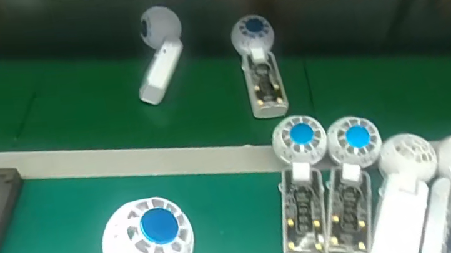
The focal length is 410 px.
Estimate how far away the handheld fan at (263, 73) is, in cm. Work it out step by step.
Edge pixels: (248, 15), (269, 118)
Real size ≈ 15.3 cm
Apparent size = √((269 − 248)² + (118 − 15)²) = 105 px
Depth = focal length × real size / apparent size = 410 × 15.3 / 105 = 59.7 cm
